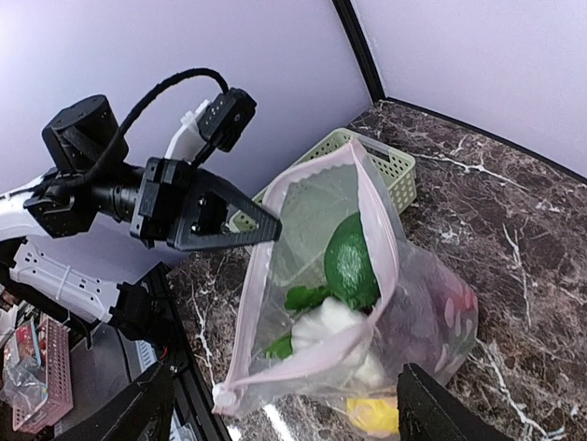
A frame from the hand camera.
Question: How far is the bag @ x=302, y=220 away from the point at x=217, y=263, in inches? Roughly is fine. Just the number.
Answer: 17

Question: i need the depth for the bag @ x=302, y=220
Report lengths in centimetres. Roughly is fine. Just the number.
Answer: 26

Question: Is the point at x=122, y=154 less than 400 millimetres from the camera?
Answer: yes

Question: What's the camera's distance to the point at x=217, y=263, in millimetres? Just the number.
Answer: 656

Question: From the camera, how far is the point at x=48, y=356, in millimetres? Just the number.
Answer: 583

